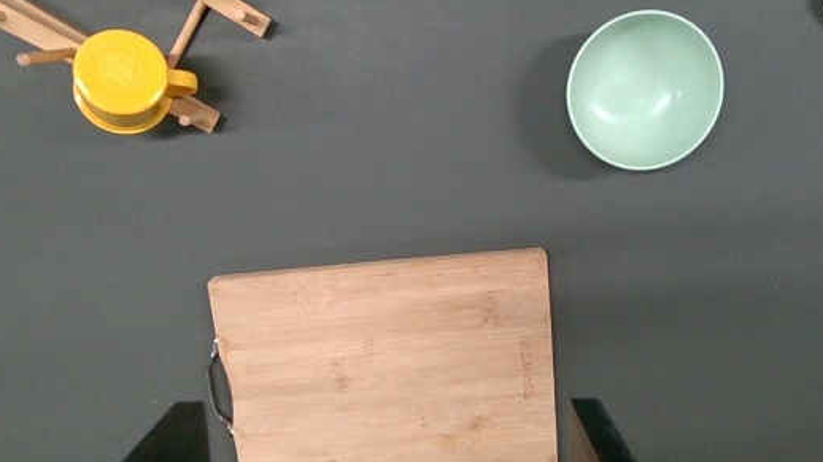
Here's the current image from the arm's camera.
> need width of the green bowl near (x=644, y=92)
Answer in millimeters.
137 mm or so.
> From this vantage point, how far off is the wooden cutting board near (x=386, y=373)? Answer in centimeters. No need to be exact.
Close to 61 cm.
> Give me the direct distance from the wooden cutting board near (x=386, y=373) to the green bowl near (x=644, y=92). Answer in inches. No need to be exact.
I get 14 in.
